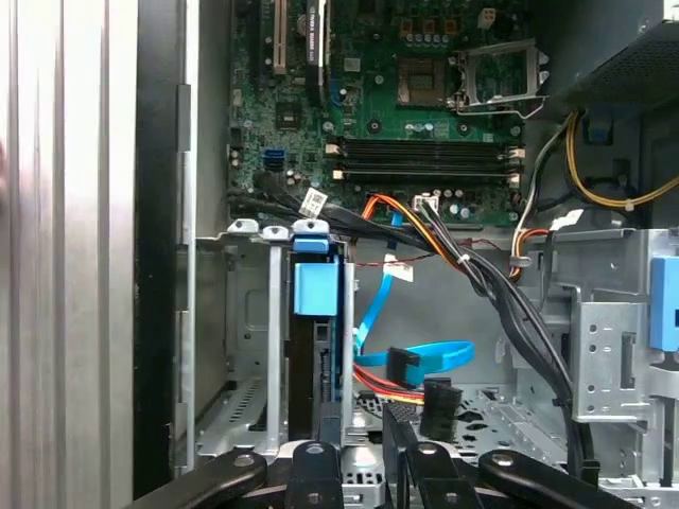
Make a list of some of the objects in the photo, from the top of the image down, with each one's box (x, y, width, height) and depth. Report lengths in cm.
1. green motherboard: [228, 0, 302, 228]; 35.0 cm
2. yellow cable: [565, 112, 114, 97]; 33.7 cm
3. black cable bundle: [228, 172, 205, 80]; 29.8 cm
4. black cable bundle: [423, 204, 170, 274]; 26.8 cm
5. black cable connector: [386, 348, 34, 42]; 17.1 cm
6. black cable connector: [420, 380, 43, 62]; 18.0 cm

